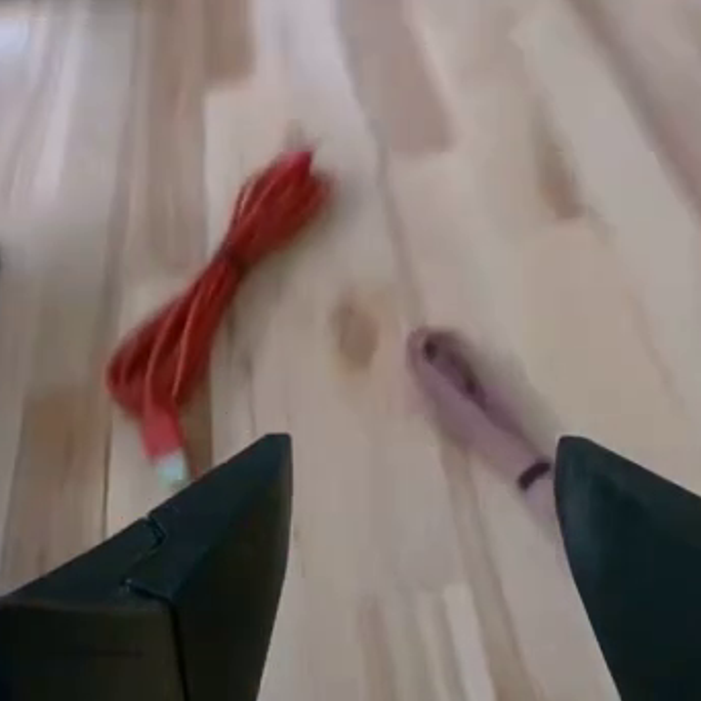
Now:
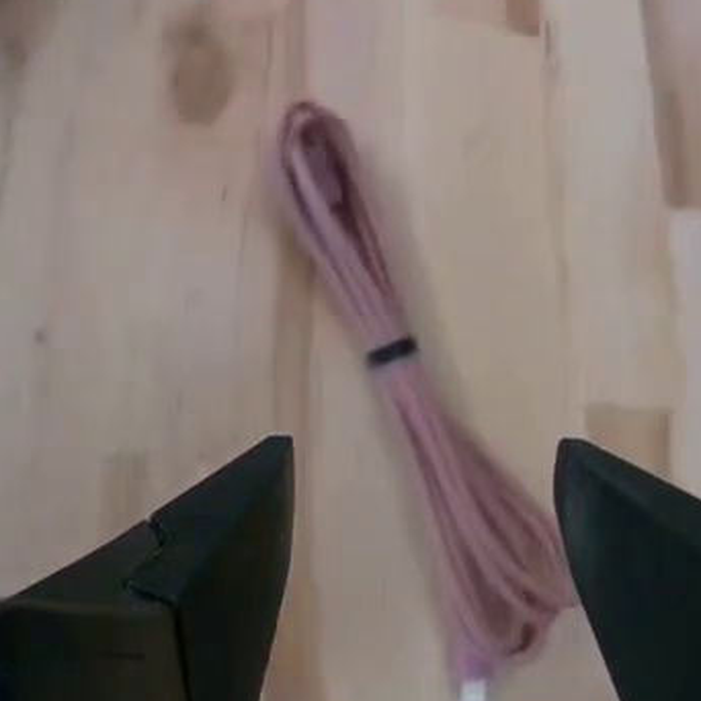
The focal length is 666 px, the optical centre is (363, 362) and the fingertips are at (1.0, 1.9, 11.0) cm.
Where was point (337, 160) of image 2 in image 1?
[453, 356]
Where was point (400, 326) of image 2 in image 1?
[535, 453]
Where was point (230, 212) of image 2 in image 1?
[397, 418]
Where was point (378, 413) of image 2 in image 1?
[538, 522]
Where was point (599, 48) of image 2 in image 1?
[638, 202]
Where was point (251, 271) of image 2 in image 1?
[421, 451]
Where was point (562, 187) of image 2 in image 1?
[641, 311]
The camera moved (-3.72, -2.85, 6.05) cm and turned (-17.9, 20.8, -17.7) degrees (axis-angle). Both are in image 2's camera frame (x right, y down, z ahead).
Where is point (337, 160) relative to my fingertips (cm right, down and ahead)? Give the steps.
In image 1: (453, 356)
Lens distortion: small
Without the rotation = (453, 356) rotated by (17.9, -20.8, 17.7) degrees = (240, 130)
Disparity in x = 240 - 337 = -97 px
Pixels from centre = 240 - 363 = -123 px
Depth = (focal length * move right - pixels from centre * move ahead) / disparity = (666 * (-3.72) - (-123) * 6.05) / (-97) = (-2477.52 - (-744.15)) / (-97) = -1733.37 / (-97) = 17.9 cm
Right of the camera = (x - centre x) * depth / focal length = (337 - 363) * 17.9 / 666 = -0.7 cm
Down from the camera = (y - centre y) * depth / focal length = (160 - 362) * 17.9 / 666 = -5.4 cm
From the fingertips = (right, down, depth) - fingertips = (-0.7, -5.4, 17.9) - (1.0, 1.9, 11.0) = (-1.7, -7.3, 6.9) cm
Would closing now pinch that exact spot? no
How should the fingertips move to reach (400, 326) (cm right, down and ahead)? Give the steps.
In image 1: (535, 453)
Lens distortion: small
Without the rotation = (535, 453) rotated by (17.9, -20.8, 17.7) degrees = (288, 254)
Disparity in x = 288 - 400 = -112 px
Pixels from centre = 288 - 363 = -75 px
Depth = (focal length * move right - pixels from centre * move ahead) / disparity = (666 * (-3.72) - (-75) * 6.05) / (-112) = (-2477.52 - (-453.75)) / (-112) = -2023.77 / (-112) = 18.1 cm
Right of the camera = (x - centre x) * depth / focal length = (400 - 363) * 18.1 / 666 = 1.0 cm
Down from the camera = (y - centre y) * depth / focal length = (326 - 362) * 18.1 / 666 = -1.0 cm
From the fingertips = (right, down, depth) - fingertips = (1.0, -1.0, 18.1) - (1.0, 1.9, 11.0) = (0.0, -2.9, 7.1) cm
Would closing now pinch that exact spot? no
